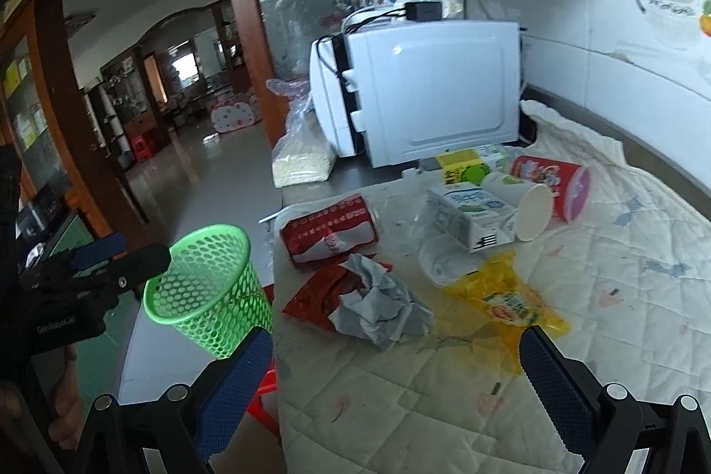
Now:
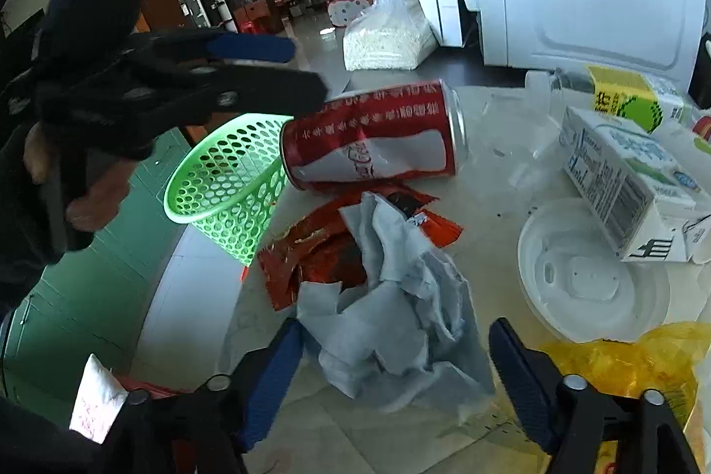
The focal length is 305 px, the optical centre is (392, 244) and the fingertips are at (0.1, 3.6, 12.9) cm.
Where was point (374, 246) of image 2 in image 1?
[365, 274]
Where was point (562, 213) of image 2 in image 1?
[437, 243]
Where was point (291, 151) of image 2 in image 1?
[291, 247]
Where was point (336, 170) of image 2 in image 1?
[318, 253]
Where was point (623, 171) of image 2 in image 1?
[458, 213]
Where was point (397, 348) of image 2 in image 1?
[389, 309]
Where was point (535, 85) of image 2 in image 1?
[408, 176]
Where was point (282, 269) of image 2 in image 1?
[312, 306]
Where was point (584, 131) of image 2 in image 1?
[438, 200]
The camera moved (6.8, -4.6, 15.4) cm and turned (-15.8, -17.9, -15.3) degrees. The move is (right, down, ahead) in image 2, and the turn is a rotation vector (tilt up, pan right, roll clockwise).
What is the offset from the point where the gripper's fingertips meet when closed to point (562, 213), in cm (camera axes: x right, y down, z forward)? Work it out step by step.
Same point in image 1: (437, 243)
Lens distortion: too large to triangulate
Depth ~ 16.0 cm
Right of the camera ~ 10.0 cm
Down from the camera ~ -1.8 cm
Offset = (right, down, depth) - fingertips = (10.0, -1.8, 16.0) - (0.1, 3.6, 12.9) = (9.9, -5.4, 3.1) cm
Would closing now pinch that exact spot? no
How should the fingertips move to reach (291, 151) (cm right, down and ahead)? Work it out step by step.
Same point in image 1: (291, 247)
Lens distortion: small
Corrected for the turn = (291, 247) rotated by (15.8, 17.9, 15.3) degrees = (401, 149)
Parallax in x = 401 - 291 = 110 px
Pixels from centre = 401 - 392 = 9 px
Depth = (focal length * move right - pixels from centre * move ahead) / parallax = (305 * 6.8 - 9 * 15.4) / 110 = (2074 - 138.6) / 110 = 1935.4 / 110 = 17.6 cm
Right of the camera ~ -6.3 cm
Down from the camera ~ -5.7 cm
Offset = (right, down, depth) - fingertips = (-6.3, -5.7, 17.6) - (0.1, 3.6, 12.9) = (-6.4, -9.3, 4.7) cm
Would closing now pinch that exact spot? no
